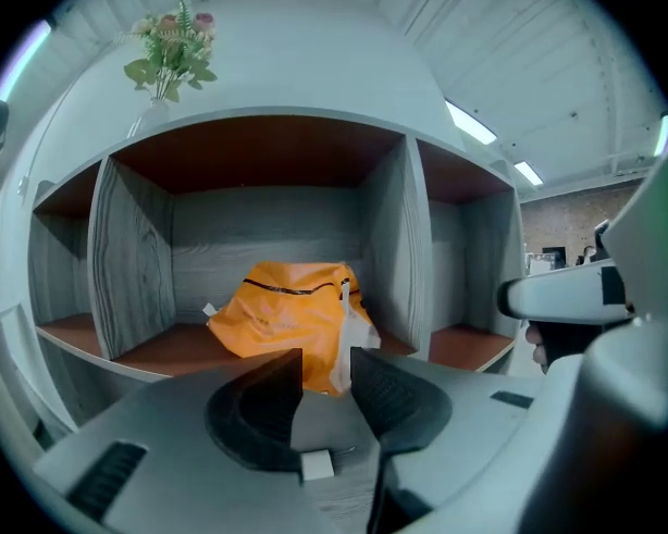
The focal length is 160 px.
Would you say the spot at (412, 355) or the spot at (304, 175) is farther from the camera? The spot at (304, 175)
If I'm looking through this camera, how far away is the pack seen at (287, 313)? 5.2 inches
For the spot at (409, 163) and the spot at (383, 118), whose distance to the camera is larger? The spot at (383, 118)
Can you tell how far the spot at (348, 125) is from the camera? 4.7 inches
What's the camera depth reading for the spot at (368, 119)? 4.6 inches
